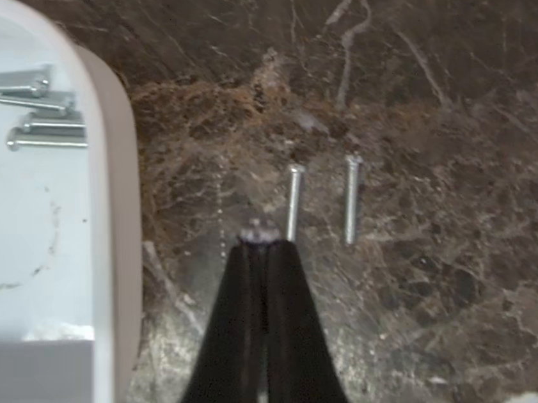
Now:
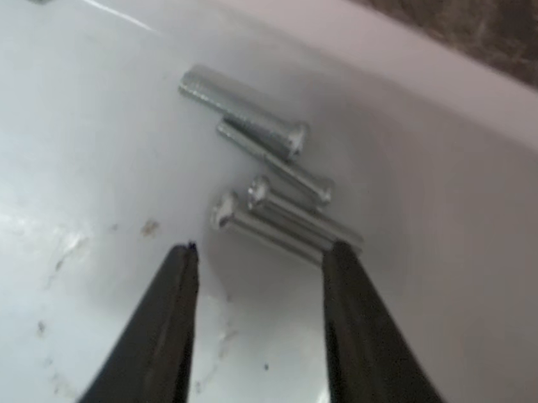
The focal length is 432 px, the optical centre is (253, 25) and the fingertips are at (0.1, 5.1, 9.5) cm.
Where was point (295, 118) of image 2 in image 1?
[39, 74]
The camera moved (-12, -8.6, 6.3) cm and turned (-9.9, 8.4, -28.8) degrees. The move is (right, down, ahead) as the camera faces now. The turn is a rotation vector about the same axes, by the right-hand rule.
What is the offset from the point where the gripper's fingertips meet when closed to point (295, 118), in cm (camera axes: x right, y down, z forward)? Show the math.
In image 1: (39, 74)
Lens distortion: small
With the camera's turn undone = (39, 74) rotated by (9.9, -8.4, 28.8) degrees = (-26, -135)
Shift in x = -26 - 295 = -321 px
Pixels from centre = -26 - 253 = -279 px
Depth = (focal length * move right - pixels from centre * move ahead) / shift = (432 * (-12) - (-279) * 6.3) / (-321) = (-5184 - (-1757.7)) / (-321) = -3426.3 / (-321) = 10.7 cm
Right of the camera ≈ 1.0 cm
Down from the camera ≈ 2.1 cm
From the fingertips = (right, down, depth) - fingertips = (1.0, 2.1, 10.7) - (0.1, 5.1, 9.5) = (0.9, -3.0, 1.2) cm
Between the fingers? no
